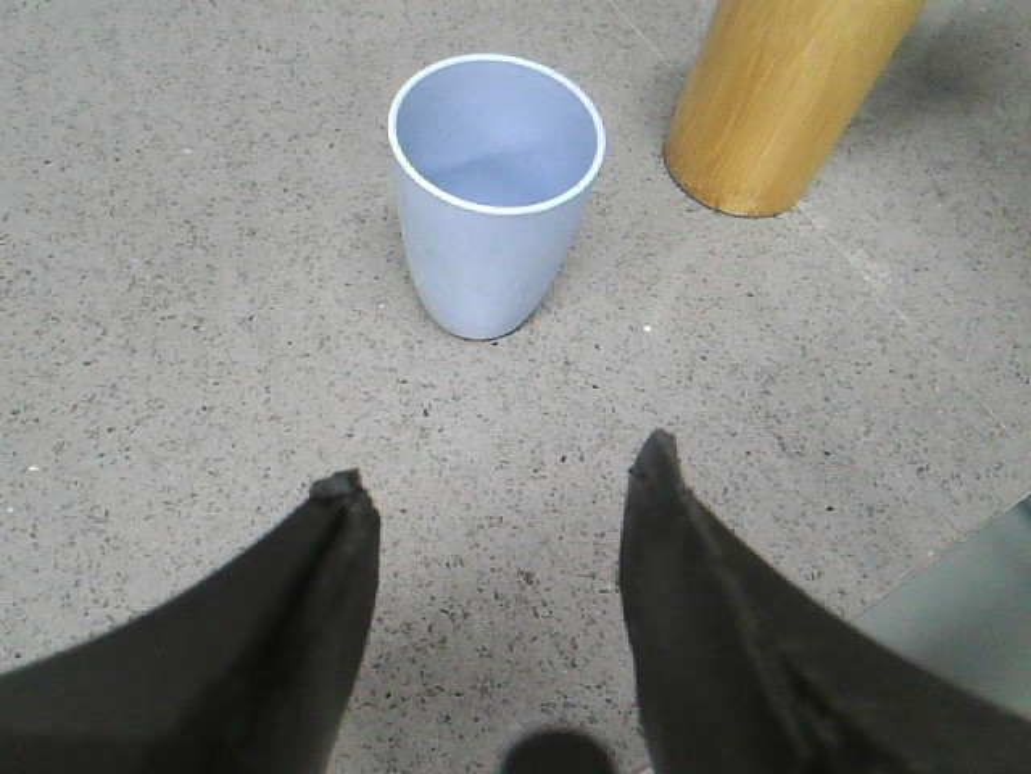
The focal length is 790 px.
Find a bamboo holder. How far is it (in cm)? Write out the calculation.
Pixel: (785, 68)
Opposite edges: (708, 34), (846, 123)
Apparent size = √((846 - 708)² + (123 - 34)²) = 164 px
True size ≈ 7.6 cm
Distance = focal length · true size / apparent size = 790 · 7.6 / 164 = 36.6 cm
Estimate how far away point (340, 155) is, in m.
0.41
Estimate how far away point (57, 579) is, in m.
0.29
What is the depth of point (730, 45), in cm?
35.4
